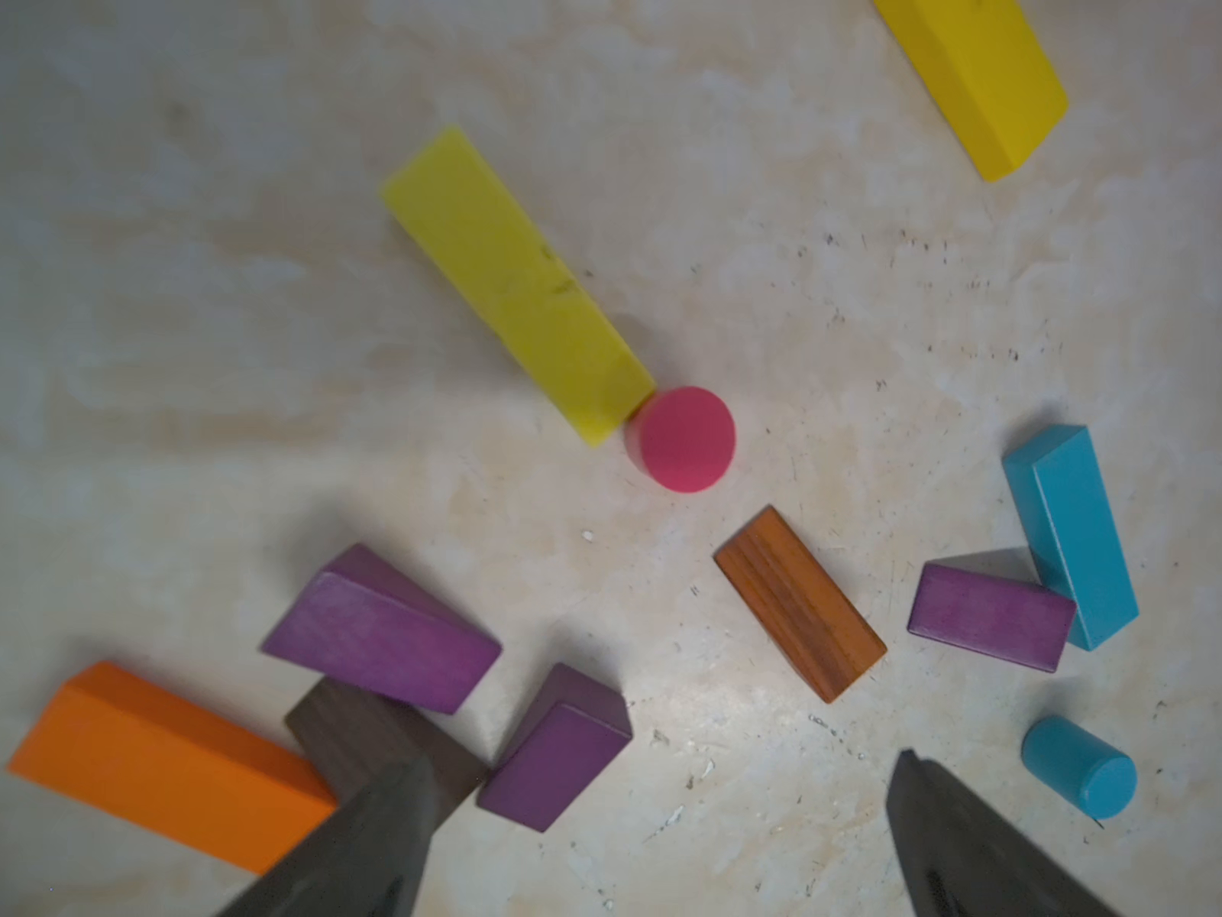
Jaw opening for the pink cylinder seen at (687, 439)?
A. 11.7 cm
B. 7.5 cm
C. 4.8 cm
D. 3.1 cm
D
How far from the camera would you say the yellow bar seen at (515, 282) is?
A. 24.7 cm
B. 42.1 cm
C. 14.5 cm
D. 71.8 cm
C
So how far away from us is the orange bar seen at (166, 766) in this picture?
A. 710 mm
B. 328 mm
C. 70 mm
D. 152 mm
D
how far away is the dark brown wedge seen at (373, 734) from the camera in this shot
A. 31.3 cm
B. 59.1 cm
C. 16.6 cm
C
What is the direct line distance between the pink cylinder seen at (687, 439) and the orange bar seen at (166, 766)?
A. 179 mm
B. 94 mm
A
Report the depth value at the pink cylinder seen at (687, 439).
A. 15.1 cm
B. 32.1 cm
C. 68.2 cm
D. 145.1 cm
A
